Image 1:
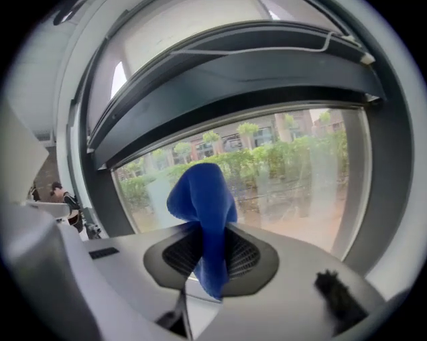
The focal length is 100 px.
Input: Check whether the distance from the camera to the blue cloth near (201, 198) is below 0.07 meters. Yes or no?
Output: no
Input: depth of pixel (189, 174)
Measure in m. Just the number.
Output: 0.105
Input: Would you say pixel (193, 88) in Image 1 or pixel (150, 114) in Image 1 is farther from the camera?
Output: pixel (150, 114) in Image 1
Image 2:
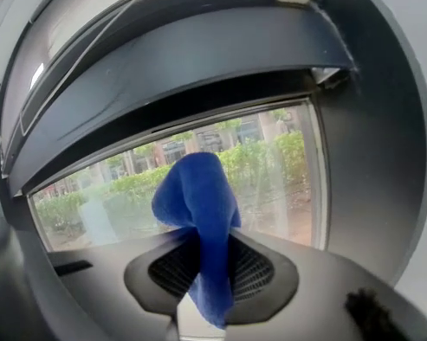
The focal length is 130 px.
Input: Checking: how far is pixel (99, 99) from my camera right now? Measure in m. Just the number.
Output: 0.072
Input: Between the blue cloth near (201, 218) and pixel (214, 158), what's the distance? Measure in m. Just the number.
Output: 0.048
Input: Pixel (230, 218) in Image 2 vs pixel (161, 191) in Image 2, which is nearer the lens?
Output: pixel (230, 218) in Image 2
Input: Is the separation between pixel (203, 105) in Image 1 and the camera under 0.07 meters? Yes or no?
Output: no
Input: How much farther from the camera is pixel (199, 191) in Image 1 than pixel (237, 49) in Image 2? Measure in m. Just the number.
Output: 0.037
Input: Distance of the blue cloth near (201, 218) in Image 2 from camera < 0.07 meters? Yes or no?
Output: no
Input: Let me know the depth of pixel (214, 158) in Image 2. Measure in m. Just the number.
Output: 0.108
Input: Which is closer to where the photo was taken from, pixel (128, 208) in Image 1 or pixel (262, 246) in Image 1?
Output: pixel (262, 246) in Image 1
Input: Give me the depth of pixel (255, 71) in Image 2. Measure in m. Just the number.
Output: 0.064
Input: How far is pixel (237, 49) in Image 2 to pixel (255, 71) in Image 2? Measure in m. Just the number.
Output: 0.019
